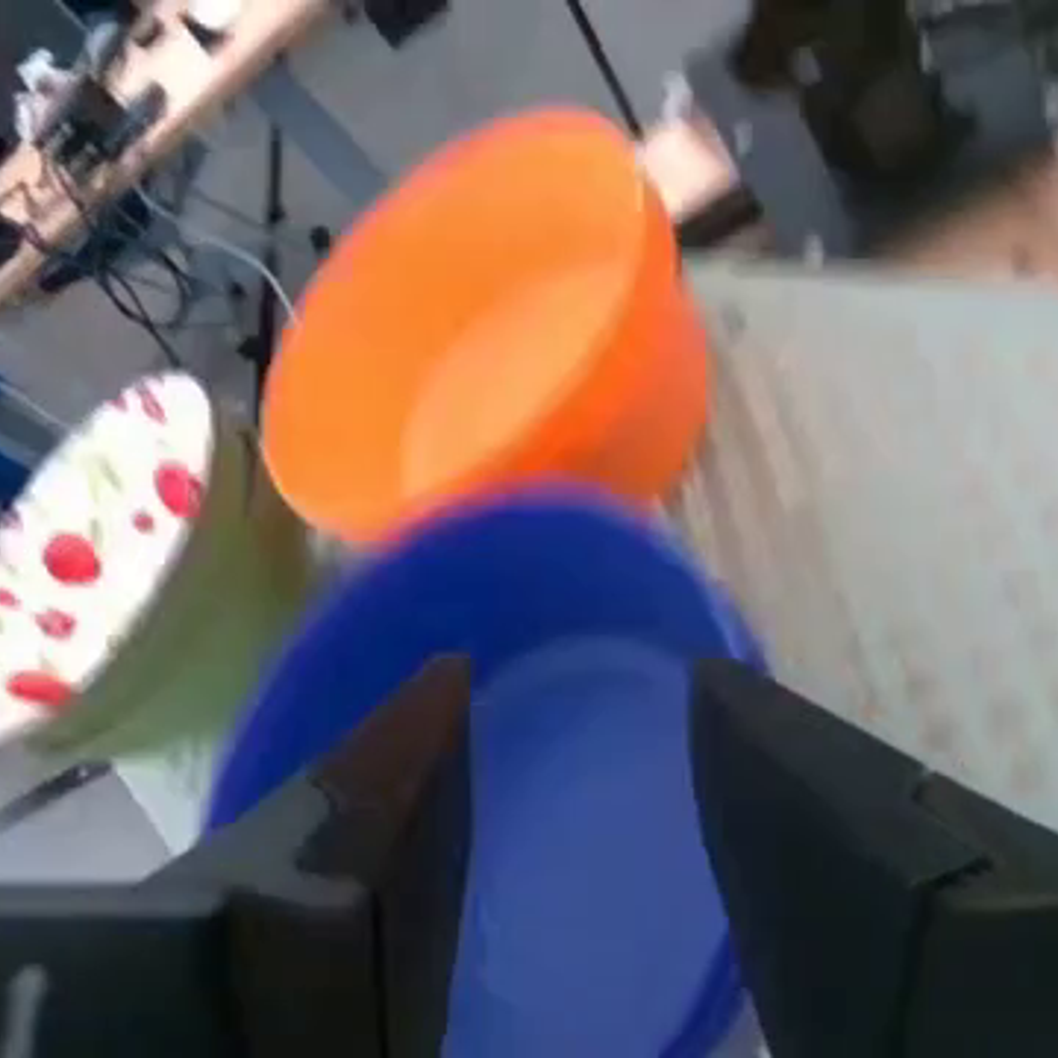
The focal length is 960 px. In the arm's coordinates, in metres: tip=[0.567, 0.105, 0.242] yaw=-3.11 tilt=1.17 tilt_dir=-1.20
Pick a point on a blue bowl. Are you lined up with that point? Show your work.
Blue bowl: pixel (542, 586)
Where the gripper would land, going straight down: (864, 902)
Gap right in the picture ≈ -0.044 m
Gap up in the picture ≈ 0.070 m
Picture right, in the arm's axes = (cos(yaw), sin(yaw)) = (cos(-3.11), sin(-3.11)) = (-1.000, -0.032)
Picture up, in the arm's axes = (-sin(yaw), cos(yaw)) = (0.032, -1.000)
Move = gap right × picture right + gap up × picture up = -0.044 × (-1.000, -0.032) + 0.070 × (0.032, -1.000) = (0.046, -0.069) m
New position = tip + move = (0.567, 0.105) + (0.046, -0.069) = (0.613, 0.036) m
Distance to move = √(0.046² + (-0.069)²) = 0.083 m
Lined up (within 0.02 m)? 0.083 ≥ 0.02, so no
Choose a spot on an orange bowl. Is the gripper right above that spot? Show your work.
Orange bowl: pixel (489, 365)
Where the gripper would land, going straight down: (864, 902)
Gap right in the picture ≈ -0.055 m
Gap up in the picture ≈ 0.148 m
Picture right, in the arm's axes = (cos(yaw), sin(yaw)) = (cos(-3.11), sin(-3.11)) = (-1.000, -0.032)
Picture up, in the arm's axes = (-sin(yaw), cos(yaw)) = (0.032, -1.000)
Move = gap right × picture right + gap up × picture up = -0.055 × (-1.000, -0.032) + 0.148 × (0.032, -1.000) = (0.060, -0.146) m
New position = tip + move = (0.567, 0.105) + (0.060, -0.146) = (0.627, -0.041) m
Distance to move = √(0.060² + (-0.146)²) = 0.158 m
Lined up (within 0.02 m)? 0.158 ≥ 0.02, so no
